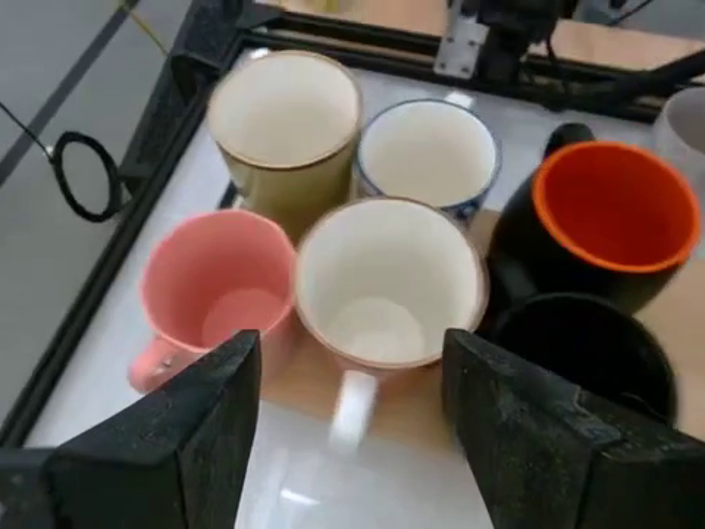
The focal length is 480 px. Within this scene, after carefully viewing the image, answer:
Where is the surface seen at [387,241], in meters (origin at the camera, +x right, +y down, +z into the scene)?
(0.017, -0.011, 0.238)

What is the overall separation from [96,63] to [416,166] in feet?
7.34

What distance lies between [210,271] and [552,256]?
0.20 m

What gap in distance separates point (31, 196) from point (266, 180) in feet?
5.97

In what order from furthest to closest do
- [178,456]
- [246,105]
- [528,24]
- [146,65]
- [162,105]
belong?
[146,65] > [162,105] > [528,24] > [246,105] > [178,456]

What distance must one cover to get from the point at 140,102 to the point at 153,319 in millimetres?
1943

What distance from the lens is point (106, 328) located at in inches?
19.63

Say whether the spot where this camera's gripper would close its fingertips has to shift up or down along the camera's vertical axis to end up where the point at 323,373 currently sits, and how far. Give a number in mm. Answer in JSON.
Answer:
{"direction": "down", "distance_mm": 56}

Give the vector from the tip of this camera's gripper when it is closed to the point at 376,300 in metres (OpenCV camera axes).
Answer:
(0.010, -0.002, 0.128)

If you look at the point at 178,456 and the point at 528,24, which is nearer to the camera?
the point at 178,456

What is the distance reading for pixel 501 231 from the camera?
0.30 metres

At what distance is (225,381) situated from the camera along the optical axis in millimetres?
74

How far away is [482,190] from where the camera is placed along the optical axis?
0.27 meters

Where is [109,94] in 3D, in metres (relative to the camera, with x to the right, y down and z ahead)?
(-1.017, -0.709, 1.915)

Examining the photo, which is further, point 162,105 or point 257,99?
point 162,105

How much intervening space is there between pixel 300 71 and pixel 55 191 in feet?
5.75

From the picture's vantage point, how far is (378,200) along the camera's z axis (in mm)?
245

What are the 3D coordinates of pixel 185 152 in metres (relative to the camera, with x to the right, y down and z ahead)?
(-0.217, -0.146, 0.604)

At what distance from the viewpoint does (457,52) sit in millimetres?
636

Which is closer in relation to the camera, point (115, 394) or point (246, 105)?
point (246, 105)

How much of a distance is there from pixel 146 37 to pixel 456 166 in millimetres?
2273

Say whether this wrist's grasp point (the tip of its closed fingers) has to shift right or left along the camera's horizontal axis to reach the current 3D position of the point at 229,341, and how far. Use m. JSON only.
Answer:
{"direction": "left", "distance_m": 0.027}

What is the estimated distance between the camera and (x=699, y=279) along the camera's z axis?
1.188 ft

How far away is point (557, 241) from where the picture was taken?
257 millimetres

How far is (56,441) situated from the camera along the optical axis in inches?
17.62

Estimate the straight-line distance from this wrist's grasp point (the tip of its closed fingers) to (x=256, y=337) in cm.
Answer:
2.6

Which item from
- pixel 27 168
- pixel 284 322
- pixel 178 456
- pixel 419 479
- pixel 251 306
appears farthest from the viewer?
pixel 27 168
